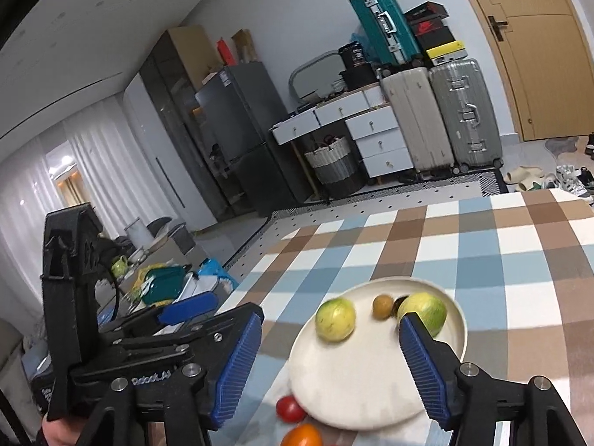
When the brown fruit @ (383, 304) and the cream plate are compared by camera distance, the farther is the brown fruit.
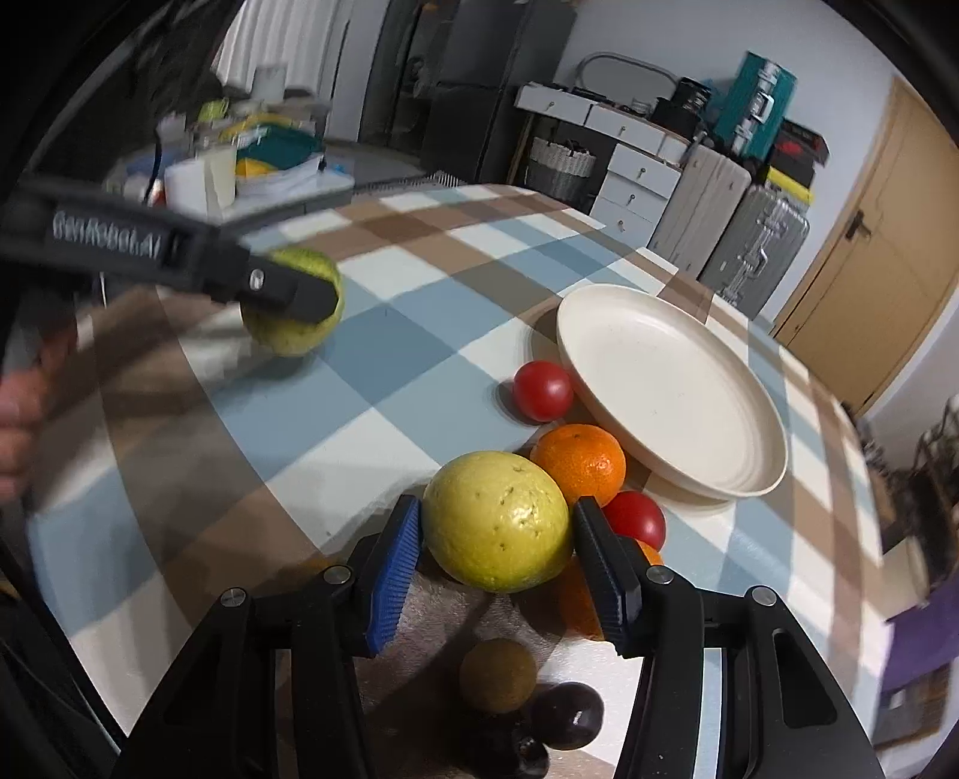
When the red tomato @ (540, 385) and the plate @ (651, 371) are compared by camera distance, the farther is the plate.
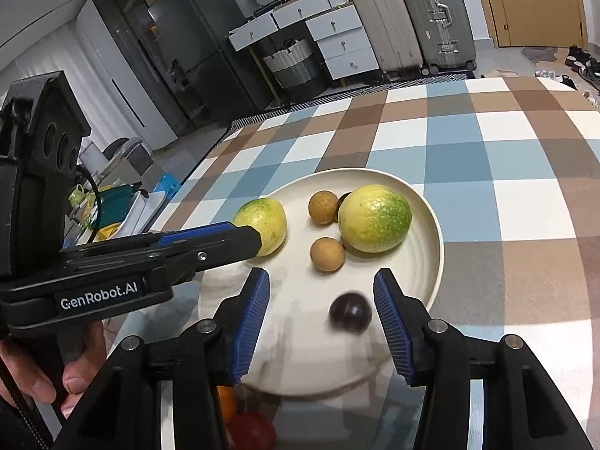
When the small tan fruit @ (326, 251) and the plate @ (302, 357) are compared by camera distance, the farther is the small tan fruit.
